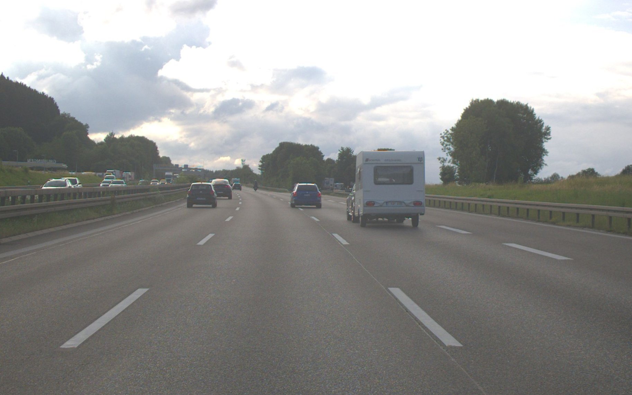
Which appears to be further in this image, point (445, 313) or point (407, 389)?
point (445, 313)

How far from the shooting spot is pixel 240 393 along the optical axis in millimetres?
8507

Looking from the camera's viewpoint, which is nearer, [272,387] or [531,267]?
[272,387]

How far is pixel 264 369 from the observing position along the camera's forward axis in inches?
378

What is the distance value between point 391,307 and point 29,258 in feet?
34.4

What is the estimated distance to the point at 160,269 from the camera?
19.9 meters

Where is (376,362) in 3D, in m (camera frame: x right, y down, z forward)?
(0.50, 1.36, 9.87)

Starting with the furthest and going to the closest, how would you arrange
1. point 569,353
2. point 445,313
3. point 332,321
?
point 445,313, point 332,321, point 569,353

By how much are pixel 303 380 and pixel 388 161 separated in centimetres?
2826

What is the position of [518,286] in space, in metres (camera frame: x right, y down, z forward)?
(2.92, 1.27, 17.10)

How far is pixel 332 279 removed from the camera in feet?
60.2

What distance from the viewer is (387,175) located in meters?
37.0

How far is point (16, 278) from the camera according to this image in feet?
59.7

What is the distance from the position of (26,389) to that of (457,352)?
3865 millimetres

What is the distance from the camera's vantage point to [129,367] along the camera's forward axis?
964 cm

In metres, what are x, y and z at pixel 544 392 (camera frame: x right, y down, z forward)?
(1.65, 1.40, 8.59)

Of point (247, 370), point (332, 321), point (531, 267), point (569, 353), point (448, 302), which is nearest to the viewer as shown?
point (247, 370)

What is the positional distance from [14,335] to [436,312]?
4829 mm

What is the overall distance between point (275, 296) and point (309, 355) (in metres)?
5.31

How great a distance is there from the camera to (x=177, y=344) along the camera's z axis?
1098 cm

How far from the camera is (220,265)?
2090 cm

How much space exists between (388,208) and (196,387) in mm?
28534

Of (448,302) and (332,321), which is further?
(448,302)
